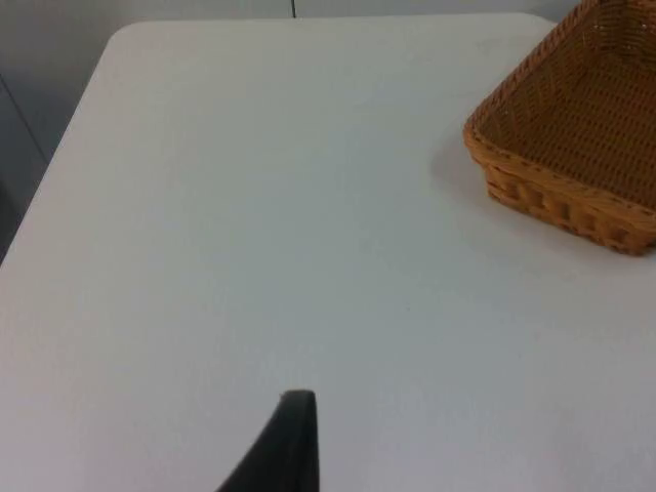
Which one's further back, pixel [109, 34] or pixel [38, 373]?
pixel [109, 34]
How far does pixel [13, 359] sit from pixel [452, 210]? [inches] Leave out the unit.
14.5
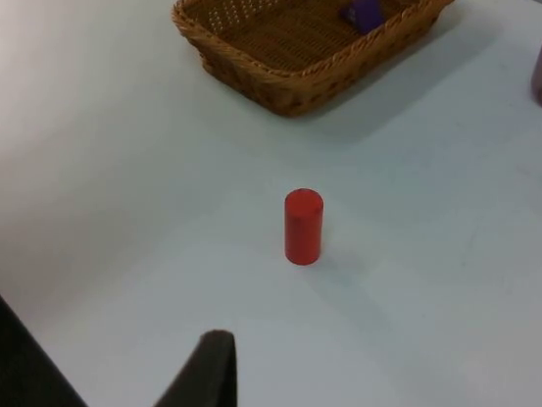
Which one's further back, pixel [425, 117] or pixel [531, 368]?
pixel [425, 117]
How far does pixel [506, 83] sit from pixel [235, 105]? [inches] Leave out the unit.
11.0
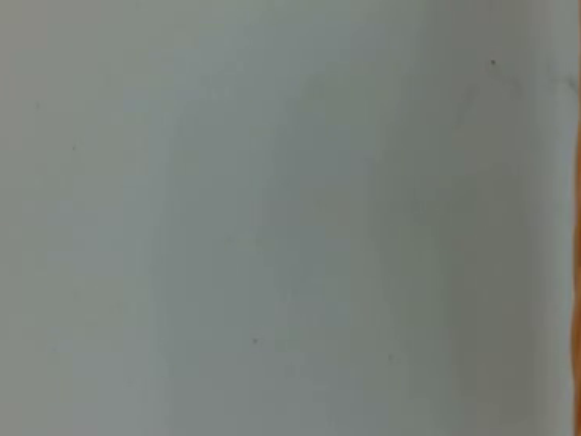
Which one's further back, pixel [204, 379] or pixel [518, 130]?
pixel [518, 130]
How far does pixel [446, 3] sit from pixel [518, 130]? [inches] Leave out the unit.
2.0
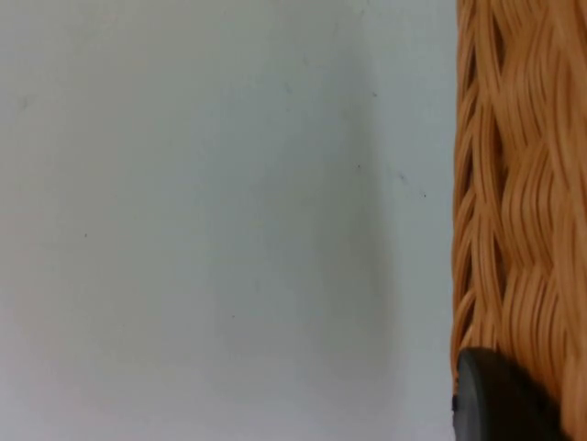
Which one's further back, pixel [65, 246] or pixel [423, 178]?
pixel [423, 178]
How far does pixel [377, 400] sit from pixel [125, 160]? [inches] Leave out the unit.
8.0
